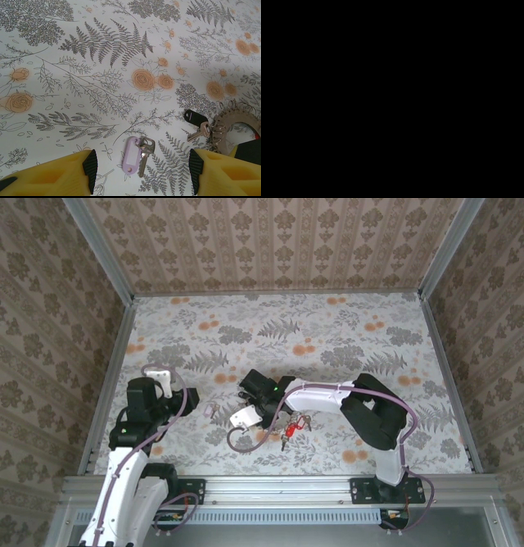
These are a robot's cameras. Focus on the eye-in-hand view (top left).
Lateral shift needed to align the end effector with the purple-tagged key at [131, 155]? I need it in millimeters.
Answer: left: 14 mm
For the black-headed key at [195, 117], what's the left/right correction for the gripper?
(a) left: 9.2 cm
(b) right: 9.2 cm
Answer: b
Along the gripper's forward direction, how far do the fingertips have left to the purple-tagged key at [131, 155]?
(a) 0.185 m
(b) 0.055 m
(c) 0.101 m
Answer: c
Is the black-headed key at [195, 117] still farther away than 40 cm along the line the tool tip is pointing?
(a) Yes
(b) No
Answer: b
